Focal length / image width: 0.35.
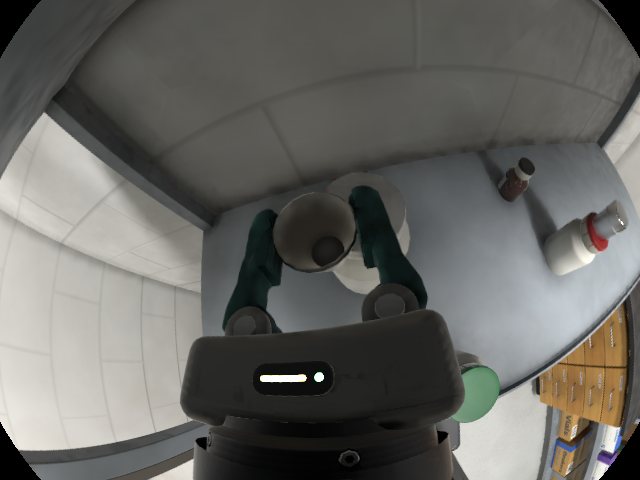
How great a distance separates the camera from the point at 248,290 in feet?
0.283

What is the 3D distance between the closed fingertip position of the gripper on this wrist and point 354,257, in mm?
60

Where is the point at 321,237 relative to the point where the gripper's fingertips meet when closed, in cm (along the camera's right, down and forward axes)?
(0.3, 1.2, 1.6)

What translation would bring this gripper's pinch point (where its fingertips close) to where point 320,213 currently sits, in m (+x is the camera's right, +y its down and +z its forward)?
(0.002, -0.001, 0.000)

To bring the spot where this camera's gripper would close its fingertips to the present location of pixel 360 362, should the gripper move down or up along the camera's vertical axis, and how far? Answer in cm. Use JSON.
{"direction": "down", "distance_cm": 3.9}

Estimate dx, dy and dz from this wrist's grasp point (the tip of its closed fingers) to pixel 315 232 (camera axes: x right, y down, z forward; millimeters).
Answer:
(-1, 9, 11)

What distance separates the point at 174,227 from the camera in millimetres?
463

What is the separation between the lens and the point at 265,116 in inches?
10.24

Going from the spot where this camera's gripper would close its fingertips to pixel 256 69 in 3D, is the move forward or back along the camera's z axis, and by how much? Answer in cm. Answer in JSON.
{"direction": "forward", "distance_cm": 7.2}

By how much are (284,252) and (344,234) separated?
36 mm

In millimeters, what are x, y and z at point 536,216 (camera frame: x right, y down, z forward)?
(384, -42, 258)

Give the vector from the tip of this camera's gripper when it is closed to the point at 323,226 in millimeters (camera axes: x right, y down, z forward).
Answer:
(4, 6, 9)

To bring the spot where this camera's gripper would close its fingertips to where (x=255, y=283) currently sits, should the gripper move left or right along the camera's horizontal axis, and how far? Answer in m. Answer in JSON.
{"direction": "left", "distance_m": 0.025}

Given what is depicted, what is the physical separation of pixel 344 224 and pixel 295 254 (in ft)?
0.100

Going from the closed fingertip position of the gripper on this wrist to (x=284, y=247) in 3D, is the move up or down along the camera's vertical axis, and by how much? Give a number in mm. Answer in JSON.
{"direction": "down", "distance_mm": 18}

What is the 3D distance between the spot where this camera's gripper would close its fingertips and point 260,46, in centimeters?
20.8

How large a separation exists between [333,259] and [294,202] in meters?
0.042

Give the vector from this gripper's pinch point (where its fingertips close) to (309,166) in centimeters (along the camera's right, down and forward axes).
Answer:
(-1.6, -11.3, 24.8)

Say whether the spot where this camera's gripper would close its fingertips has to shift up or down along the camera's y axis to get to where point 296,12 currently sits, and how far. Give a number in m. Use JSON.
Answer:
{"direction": "up", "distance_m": 0.214}

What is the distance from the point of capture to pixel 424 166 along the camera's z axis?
344 mm
